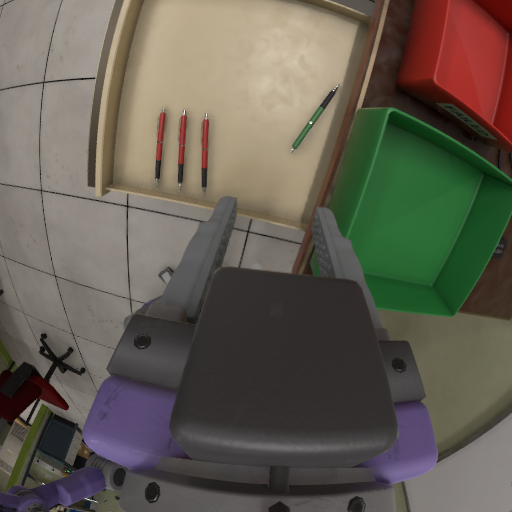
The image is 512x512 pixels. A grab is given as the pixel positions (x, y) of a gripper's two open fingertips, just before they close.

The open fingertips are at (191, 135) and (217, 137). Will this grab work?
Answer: Yes

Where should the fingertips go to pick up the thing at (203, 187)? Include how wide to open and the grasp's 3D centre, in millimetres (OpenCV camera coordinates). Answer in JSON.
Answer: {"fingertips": [[196, 143], [215, 147]], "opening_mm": 32, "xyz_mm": [-82, -178, 384]}

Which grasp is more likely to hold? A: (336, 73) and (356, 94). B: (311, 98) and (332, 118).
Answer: B

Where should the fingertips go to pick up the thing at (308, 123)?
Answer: [[301, 109], [326, 127]]

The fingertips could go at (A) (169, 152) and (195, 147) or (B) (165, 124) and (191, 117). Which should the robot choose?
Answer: A

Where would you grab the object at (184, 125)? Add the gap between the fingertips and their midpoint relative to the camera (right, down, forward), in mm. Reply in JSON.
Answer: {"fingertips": [[172, 151], [191, 151]], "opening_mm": 34, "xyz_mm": [-123, -173, 388]}

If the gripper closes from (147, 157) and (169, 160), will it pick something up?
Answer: Yes

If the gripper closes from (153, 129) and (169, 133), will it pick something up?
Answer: Yes

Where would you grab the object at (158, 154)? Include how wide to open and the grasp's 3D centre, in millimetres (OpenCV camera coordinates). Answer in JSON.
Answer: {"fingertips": [[145, 154], [171, 161]], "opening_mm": 50, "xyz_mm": [-166, -166, 393]}

